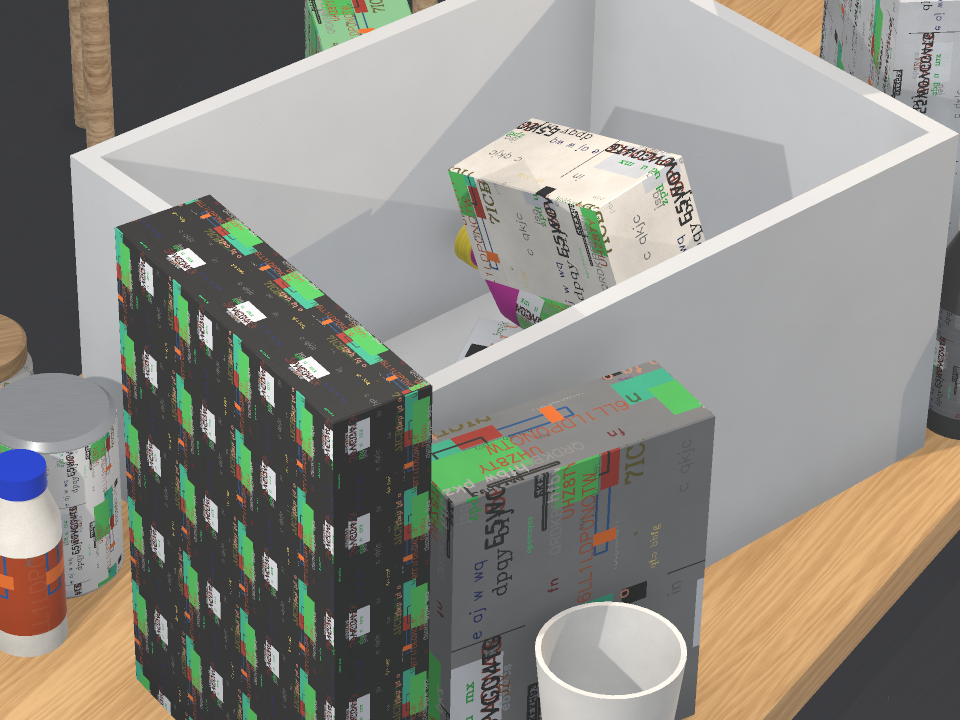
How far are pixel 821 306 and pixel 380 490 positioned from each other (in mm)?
402

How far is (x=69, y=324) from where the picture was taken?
3676 mm

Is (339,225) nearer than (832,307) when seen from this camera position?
No

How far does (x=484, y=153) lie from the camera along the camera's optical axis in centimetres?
211.4

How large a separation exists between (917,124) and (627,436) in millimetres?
328

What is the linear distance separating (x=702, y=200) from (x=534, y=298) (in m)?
0.138

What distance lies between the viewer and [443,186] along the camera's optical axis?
2194 mm

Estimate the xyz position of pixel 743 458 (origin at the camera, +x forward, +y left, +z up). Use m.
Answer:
(2.024, -0.149, -0.056)

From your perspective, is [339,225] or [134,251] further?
[339,225]

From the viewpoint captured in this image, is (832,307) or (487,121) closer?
(832,307)

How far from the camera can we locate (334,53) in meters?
2.083

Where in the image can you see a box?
(268,484)

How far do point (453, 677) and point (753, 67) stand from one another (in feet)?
1.572

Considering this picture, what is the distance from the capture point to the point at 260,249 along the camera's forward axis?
177.4 centimetres

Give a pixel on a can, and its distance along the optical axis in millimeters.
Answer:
(73, 466), 1960 millimeters

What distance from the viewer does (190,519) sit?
182.8 cm

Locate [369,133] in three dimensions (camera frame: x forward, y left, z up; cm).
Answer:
(212.7, 6.6, 13.5)

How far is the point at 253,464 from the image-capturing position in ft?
5.718

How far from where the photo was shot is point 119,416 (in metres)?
2.056
